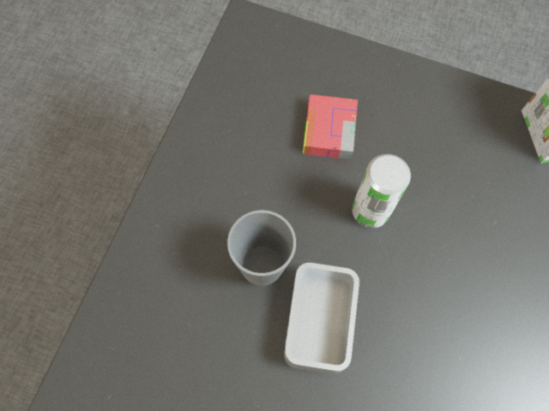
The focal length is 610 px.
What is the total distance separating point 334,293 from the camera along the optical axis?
2.657 ft

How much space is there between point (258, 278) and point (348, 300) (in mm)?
139

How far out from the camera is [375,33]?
190.4 centimetres

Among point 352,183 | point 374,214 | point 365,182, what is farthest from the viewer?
point 352,183

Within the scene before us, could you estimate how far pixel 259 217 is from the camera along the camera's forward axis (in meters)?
0.75

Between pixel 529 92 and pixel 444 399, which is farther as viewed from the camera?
pixel 529 92

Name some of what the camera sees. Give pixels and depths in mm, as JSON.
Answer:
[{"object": "can", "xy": [380, 190], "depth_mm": 724}, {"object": "cup", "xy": [262, 246], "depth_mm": 830}, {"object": "tray", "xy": [322, 318], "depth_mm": 798}, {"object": "box", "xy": [330, 127], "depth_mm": 870}]

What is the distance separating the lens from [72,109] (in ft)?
5.88

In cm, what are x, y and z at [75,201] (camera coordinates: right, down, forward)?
(-55.0, -1.1, 169.0)

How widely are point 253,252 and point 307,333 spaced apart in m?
0.13

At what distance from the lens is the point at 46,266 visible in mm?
1623

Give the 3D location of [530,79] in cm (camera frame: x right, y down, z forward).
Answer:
(77.9, -38.5, 185.6)

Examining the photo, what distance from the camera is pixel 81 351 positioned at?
78.0 cm

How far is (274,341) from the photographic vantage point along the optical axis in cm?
78.9

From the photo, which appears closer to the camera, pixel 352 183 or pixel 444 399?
pixel 444 399

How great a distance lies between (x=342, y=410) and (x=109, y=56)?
1.43m

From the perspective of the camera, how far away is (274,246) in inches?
32.23

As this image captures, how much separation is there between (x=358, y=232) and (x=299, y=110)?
0.21 m
